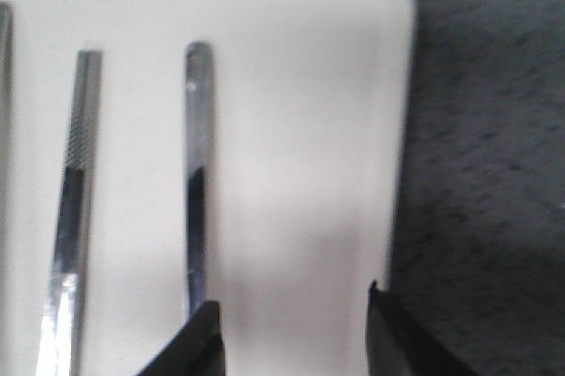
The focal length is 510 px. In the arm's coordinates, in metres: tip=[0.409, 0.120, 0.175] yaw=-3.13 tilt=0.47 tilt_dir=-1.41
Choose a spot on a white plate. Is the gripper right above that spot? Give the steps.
White plate: at (308, 36)
Spot straight below the gripper: (311, 306)
Error right in the image ≈ 0.001 m
Error up in the image ≈ 0.093 m
Image right, in the arm's axes = (cos(yaw), sin(yaw)) = (cos(-3.13), sin(-3.13)) = (-1.000, -0.012)
Image up, in the arm's axes = (-sin(yaw), cos(yaw)) = (0.012, -1.000)
Move = error right * image right + error up * image up = 0.001 * (-1.000, -0.012) + 0.093 * (0.012, -1.000) = (0.000, -0.093) m
Target = tip + move = (0.409, 0.120) + (0.000, -0.093) = (0.409, 0.027) m
Distance to move = sqrt(0.000^2 + (-0.093)^2) = 0.093 m
Lined up (within 0.02 m)? 0.093 >= 0.02, so no
